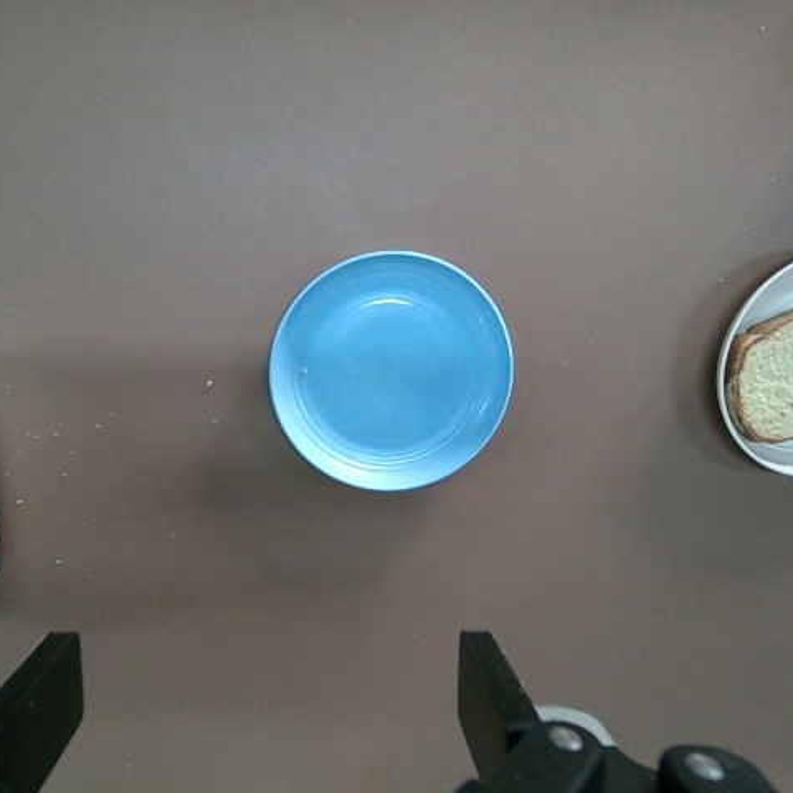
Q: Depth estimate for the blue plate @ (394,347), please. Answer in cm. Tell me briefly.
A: From where the picture was taken, the blue plate @ (394,347) is about 53cm away.
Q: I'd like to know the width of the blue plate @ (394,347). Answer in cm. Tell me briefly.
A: The blue plate @ (394,347) is approximately 20cm in width.
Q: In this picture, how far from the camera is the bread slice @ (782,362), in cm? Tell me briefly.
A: Seen from the camera, the bread slice @ (782,362) lies at a depth of 53cm.
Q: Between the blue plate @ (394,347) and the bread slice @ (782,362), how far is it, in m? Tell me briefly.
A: The distance separating the bread slice @ (782,362) and the blue plate @ (394,347) is roughly 0.32m.
